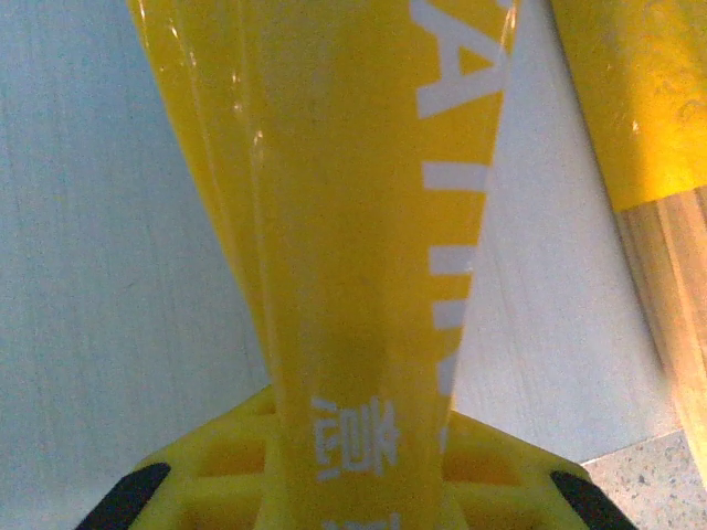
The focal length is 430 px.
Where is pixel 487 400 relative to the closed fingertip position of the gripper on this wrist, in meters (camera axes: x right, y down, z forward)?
(0.041, 0.009, 0.042)

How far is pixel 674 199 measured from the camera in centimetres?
13.9

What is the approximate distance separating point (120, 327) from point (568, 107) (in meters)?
0.169

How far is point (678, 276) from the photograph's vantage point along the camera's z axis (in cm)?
14.1

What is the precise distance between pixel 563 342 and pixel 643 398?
1.44 inches

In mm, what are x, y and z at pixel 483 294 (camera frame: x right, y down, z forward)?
(42, 10, 141)

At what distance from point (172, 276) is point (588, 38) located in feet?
0.535

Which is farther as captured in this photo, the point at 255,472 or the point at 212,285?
the point at 212,285

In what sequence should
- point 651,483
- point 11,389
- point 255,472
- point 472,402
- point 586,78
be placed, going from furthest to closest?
point 651,483 > point 586,78 > point 472,402 > point 11,389 > point 255,472

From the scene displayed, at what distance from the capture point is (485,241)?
0.144 meters

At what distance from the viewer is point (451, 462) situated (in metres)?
0.068

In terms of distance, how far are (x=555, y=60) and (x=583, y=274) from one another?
0.083m

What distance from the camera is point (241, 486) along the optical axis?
0.058 m

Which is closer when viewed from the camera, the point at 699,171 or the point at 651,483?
the point at 699,171

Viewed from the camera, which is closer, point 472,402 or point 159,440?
point 159,440

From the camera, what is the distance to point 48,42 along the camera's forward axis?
4.74 inches

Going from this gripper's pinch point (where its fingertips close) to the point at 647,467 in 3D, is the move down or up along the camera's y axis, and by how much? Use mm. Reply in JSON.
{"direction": "down", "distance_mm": 70}

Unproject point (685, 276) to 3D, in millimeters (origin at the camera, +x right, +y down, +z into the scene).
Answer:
(110, 4, 140)

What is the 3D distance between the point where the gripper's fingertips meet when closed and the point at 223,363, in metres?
0.045

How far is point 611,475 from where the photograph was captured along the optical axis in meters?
0.212

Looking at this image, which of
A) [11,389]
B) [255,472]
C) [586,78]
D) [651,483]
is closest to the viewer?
[255,472]

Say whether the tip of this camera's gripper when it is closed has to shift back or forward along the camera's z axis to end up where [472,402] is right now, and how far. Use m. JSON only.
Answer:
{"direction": "forward", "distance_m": 0.041}

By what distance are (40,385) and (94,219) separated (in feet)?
0.147

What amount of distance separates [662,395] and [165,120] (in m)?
0.188

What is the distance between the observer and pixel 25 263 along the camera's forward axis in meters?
0.111

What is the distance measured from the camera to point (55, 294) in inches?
4.38

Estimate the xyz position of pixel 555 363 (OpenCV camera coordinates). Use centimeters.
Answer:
(6.7, 3.3, 14.3)
